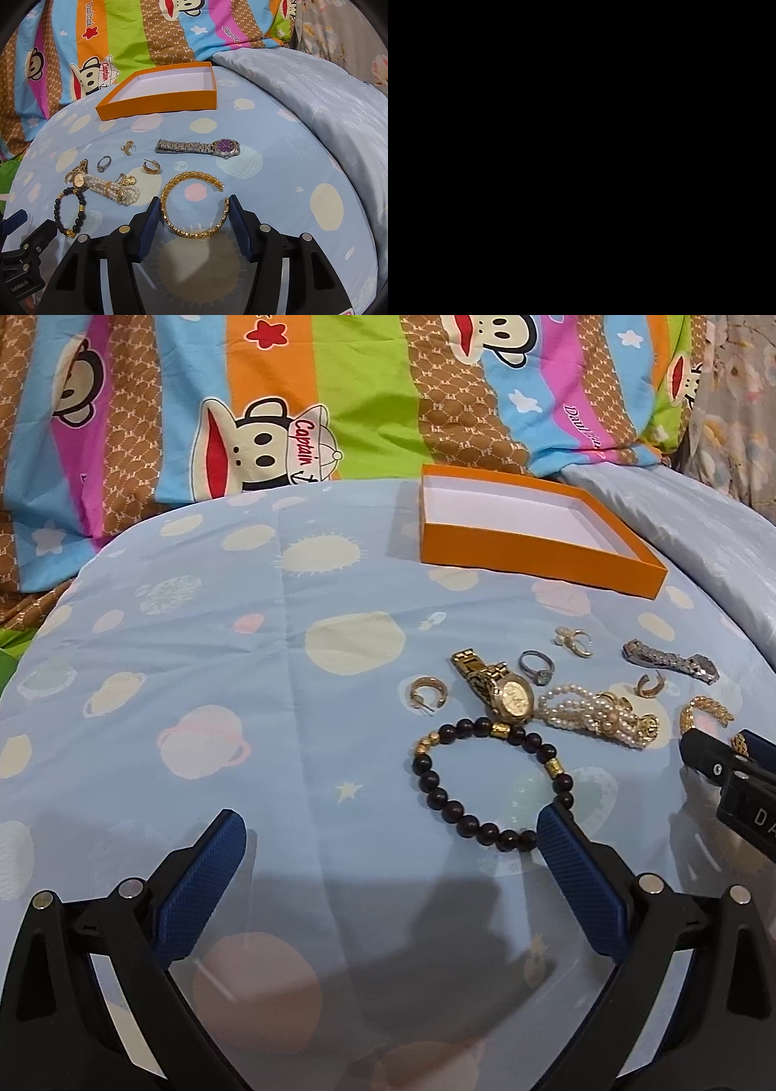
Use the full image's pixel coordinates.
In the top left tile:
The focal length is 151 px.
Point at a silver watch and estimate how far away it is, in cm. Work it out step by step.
Location: (198, 147)
Endpoints: (155, 148), (240, 148)
Size in pixels = 240 − 155 = 85 px
Real size ≈ 9.2 cm
Depth = focal length × real size / size in pixels = 151 × 9.2 / 85 = 16.3 cm
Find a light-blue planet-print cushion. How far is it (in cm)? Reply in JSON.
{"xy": [278, 150], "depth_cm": 15.4}
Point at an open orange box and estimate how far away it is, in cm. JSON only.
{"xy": [157, 101], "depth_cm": 20.5}
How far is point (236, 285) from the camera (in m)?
0.078
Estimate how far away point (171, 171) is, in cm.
14.7
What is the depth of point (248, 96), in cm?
24.1
